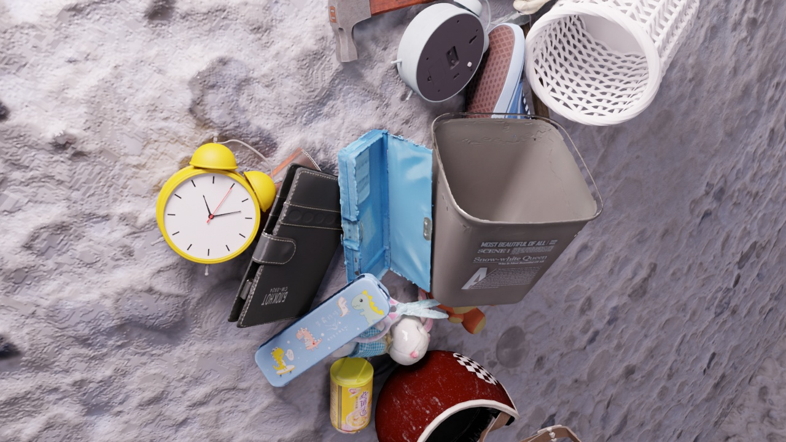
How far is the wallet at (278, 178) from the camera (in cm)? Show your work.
Endpoints: (320, 166), (260, 227)
True size: about 10.8 cm
Size in the image = sqrt((320 - 260)^2 + (227 - 166)^2) = 86 px
Focal length: about 560 px
Distance = focal length * true size / size in the image = 560 * 10.8 / 86 = 70.3 cm
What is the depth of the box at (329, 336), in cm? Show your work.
Endpoints: (262, 373), (385, 287)
True size: about 20.5 cm
Size in the image = sqrt((385 - 262)^2 + (373 - 287)^2) = 150 px
Distance = focal length * true size / size in the image = 560 * 20.5 / 150 = 76.5 cm
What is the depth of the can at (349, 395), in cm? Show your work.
Endpoints: (352, 358), (351, 433)
True size: about 12.0 cm
Size in the image = sqrt((352 - 351)^2 + (433 - 358)^2) = 75 px
Distance = focal length * true size / size in the image = 560 * 12.0 / 75 = 89.6 cm
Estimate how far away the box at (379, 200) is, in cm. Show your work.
Endpoints: (380, 129), (380, 278)
True size: about 20.0 cm
Size in the image = 278 - 129 = 149 px
Distance = focal length * true size / size in the image = 560 * 20.0 / 149 = 75.2 cm
